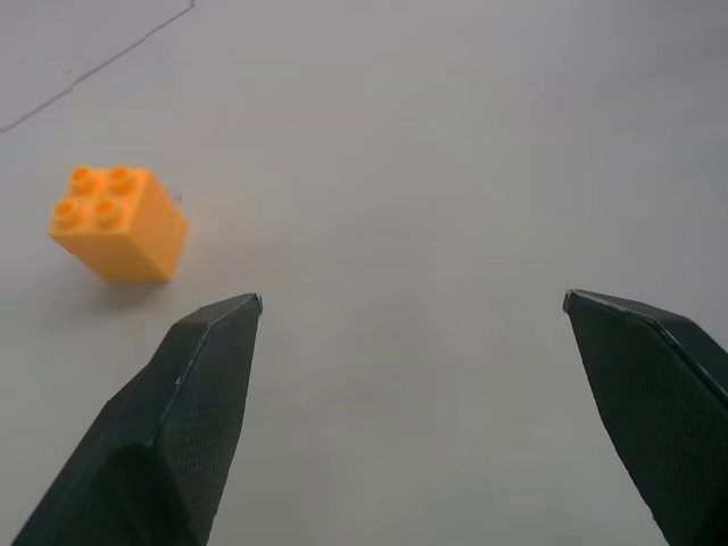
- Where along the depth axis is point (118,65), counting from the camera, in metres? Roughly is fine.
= 0.29
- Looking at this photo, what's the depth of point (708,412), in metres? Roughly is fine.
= 0.06
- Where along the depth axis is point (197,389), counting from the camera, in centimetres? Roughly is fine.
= 7
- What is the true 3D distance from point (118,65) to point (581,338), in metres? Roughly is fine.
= 0.32
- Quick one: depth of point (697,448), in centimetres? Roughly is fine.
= 6
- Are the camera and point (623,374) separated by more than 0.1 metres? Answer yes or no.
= no
